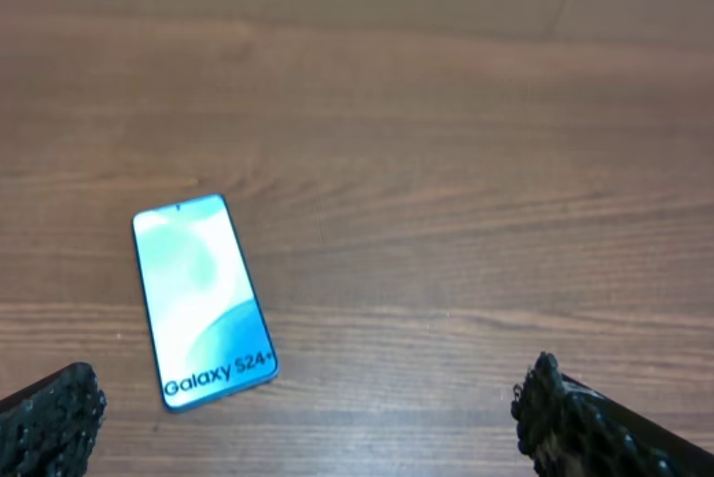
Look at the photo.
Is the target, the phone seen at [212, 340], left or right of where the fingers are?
Left.

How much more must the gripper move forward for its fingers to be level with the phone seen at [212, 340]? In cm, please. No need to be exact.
16cm.

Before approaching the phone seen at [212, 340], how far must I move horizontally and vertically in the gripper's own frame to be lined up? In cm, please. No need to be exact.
Left 7cm, down 12cm.

